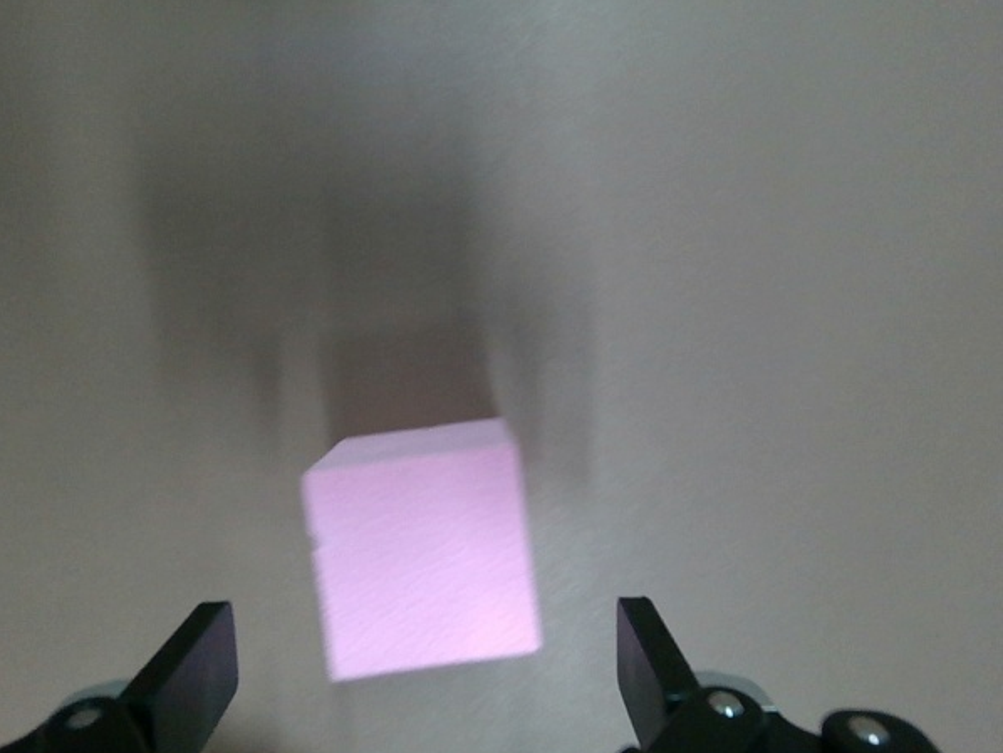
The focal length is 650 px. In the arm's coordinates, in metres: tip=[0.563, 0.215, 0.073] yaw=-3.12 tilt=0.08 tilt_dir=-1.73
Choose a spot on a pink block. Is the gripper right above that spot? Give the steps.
Pink block: at (421, 550)
Where the gripper would land: (429, 589)
Offset right in the picture ≈ -0.002 m
Offset up in the picture ≈ 0.011 m
Picture right, in the arm's axes = (cos(yaw), sin(yaw)) = (cos(-3.12), sin(-3.12)) = (-1.000, -0.022)
Picture up, in the arm's axes = (-sin(yaw), cos(yaw)) = (0.022, -1.000)
Move = offset right × picture right + offset up × picture up = -0.002 × (-1.000, -0.022) + 0.011 × (0.022, -1.000) = (0.002, -0.011) m
New position = tip + move = (0.563, 0.215) + (0.002, -0.011) = (0.565, 0.204) m
Distance to move = √(0.002² + (-0.011)²) = 0.011 m
Lined up (within 0.02 m)? 0.011 < 0.02, so yes
